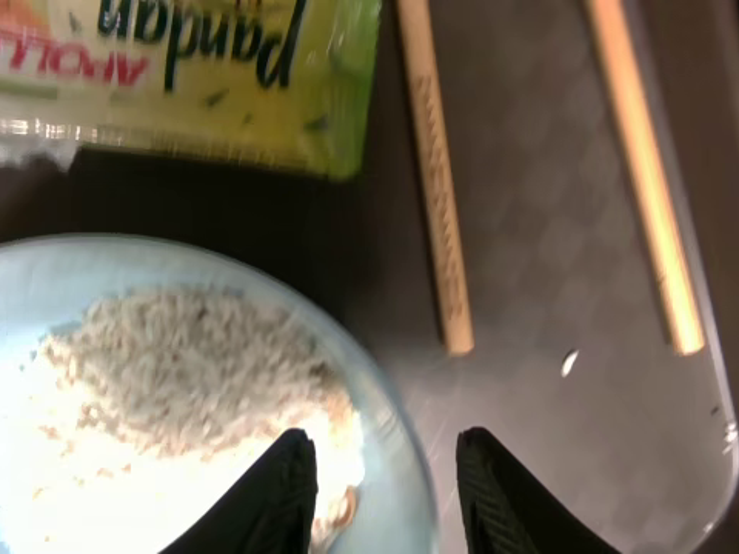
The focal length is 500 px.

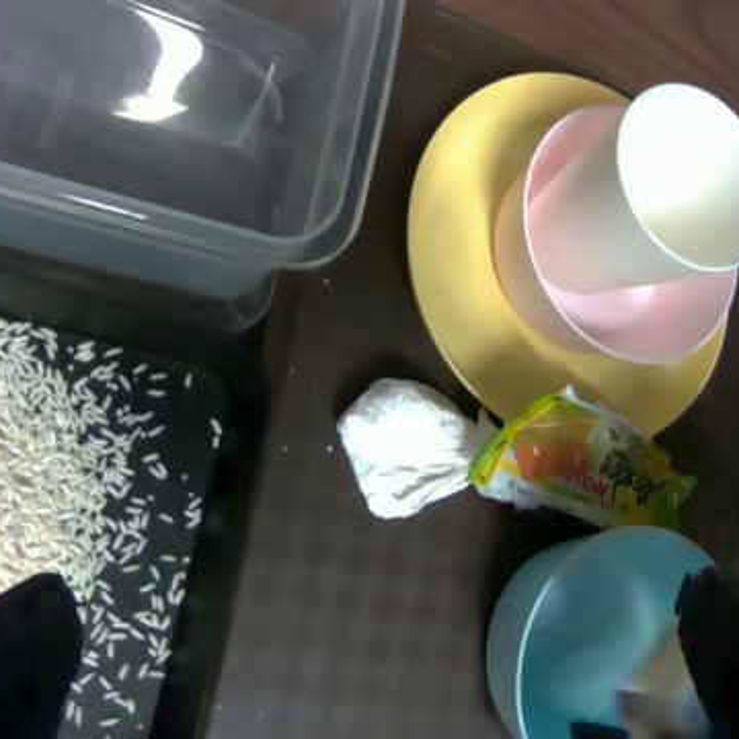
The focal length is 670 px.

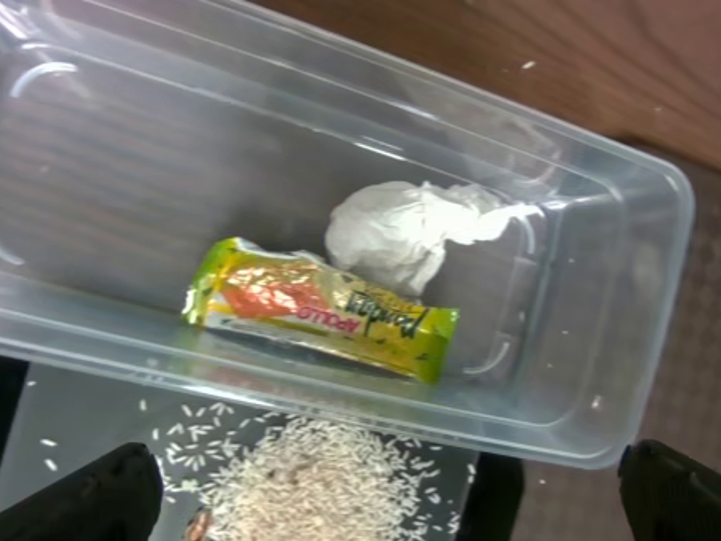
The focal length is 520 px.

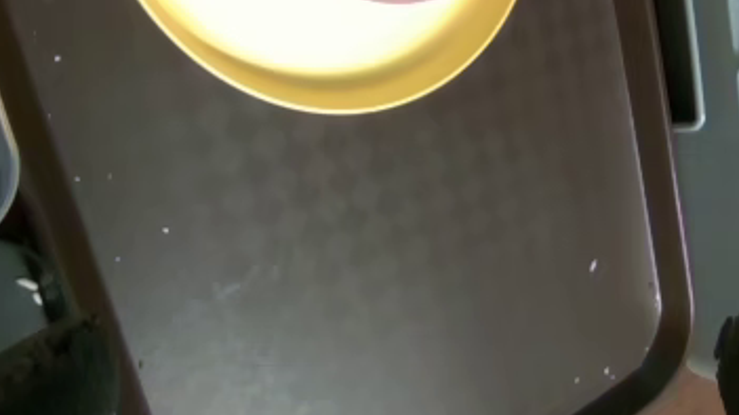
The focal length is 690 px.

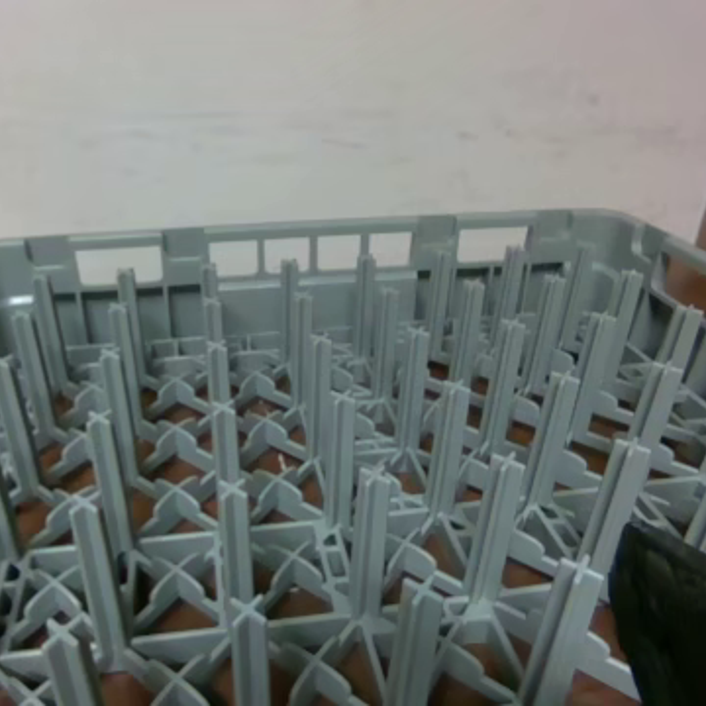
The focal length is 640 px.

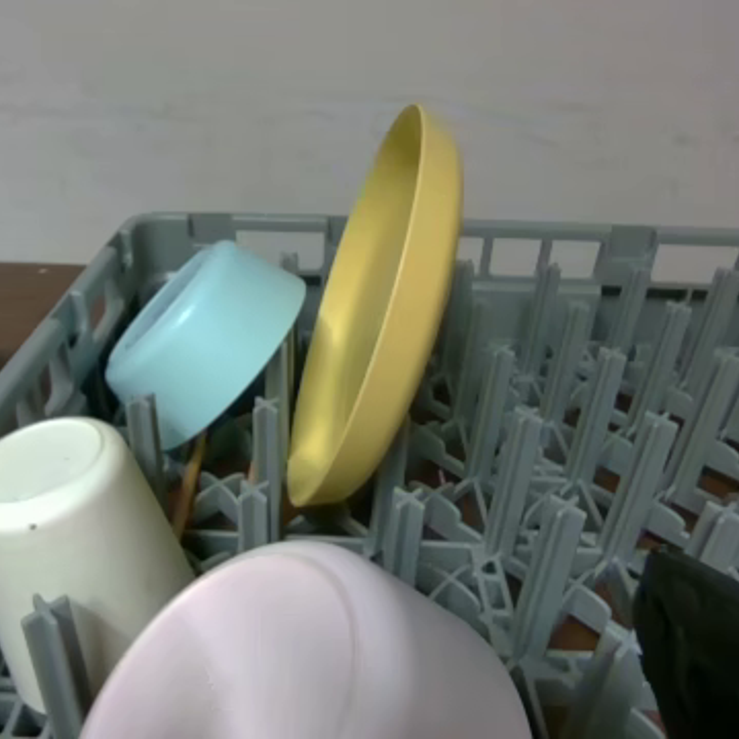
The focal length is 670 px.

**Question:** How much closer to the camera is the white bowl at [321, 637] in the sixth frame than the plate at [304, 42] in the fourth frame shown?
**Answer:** 124 mm.

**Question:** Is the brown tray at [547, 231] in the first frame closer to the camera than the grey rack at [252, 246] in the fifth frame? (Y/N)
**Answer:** Y.

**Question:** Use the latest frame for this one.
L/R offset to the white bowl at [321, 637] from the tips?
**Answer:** Right 6 mm.

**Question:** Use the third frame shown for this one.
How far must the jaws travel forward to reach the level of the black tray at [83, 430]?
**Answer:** ~134 mm.

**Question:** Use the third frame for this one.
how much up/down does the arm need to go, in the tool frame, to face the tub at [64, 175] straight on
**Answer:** Up 10 mm.

